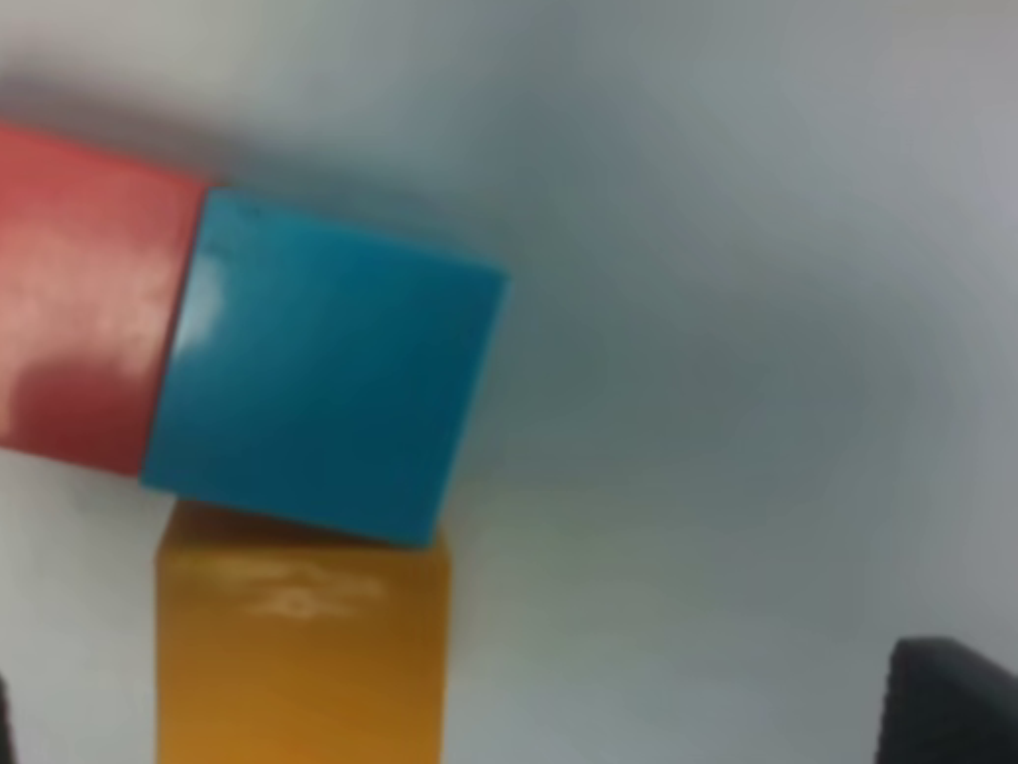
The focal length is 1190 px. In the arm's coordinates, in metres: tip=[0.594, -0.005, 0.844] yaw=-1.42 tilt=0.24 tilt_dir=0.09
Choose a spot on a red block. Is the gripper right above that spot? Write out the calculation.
Red block: at (20, 260)
Where the gripper would land: (396, 579)
Offset right in the image ≈ -0.047 m
Offset up in the image ≈ 0.043 m
Image right, in the arm's axes = (cos(yaw), sin(yaw)) = (cos(-1.42), sin(-1.42)) = (0.150, -0.989)
Image up, in the arm's axes = (-sin(yaw), cos(yaw)) = (0.989, 0.150)
Move = offset right × image right + offset up × image up = -0.047 × (0.150, -0.989) + 0.043 × (0.989, 0.150) = (0.035, 0.053) m
Target = tip + move = (0.594, -0.005) + (0.035, 0.053) = (0.629, 0.048) m
Distance to move = √(0.035² + 0.053²) = 0.064 m
Lined up (within 0.02 m)? 0.064 ≥ 0.02, so no
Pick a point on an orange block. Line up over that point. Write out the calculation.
Orange block: at (299, 633)
Where the gripper would land: (396, 579)
Offset right in the image ≈ -0.013 m
Offset up in the image ≈ -0.007 m
Image right, in the arm's axes = (cos(yaw), sin(yaw)) = (cos(-1.42), sin(-1.42)) = (0.150, -0.989)
Image up, in the arm's axes = (-sin(yaw), cos(yaw)) = (0.989, 0.150)
Move = offset right × image right + offset up × image up = -0.013 × (0.150, -0.989) + (-0.007) × (0.989, 0.150) = (-0.009, 0.012) m
Target = tip + move = (0.594, -0.005) + (-0.009, 0.012) = (0.585, 0.007) m
Distance to move = √((-0.009)² + 0.012²) = 0.015 m
Lined up to begin with (within 0.02 m)? 0.015 < 0.02, so yes
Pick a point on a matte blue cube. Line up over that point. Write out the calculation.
Matte blue cube: at (331, 342)
Where the gripper would land: (396, 579)
Offset right in the image ≈ -0.009 m
Offset up in the image ≈ 0.033 m
Image right, in the arm's axes = (cos(yaw), sin(yaw)) = (cos(-1.42), sin(-1.42)) = (0.150, -0.989)
Image up, in the arm's axes = (-sin(yaw), cos(yaw)) = (0.989, 0.150)
Move = offset right × image right + offset up × image up = -0.009 × (0.150, -0.989) + 0.033 × (0.989, 0.150) = (0.031, 0.014) m
Target = tip + move = (0.594, -0.005) + (0.031, 0.014) = (0.625, 0.009) m
Distance to move = √(0.031² + 0.014²) = 0.034 m
Lined up to begin with (within 0.02 m)? 0.034 ≥ 0.02, so no
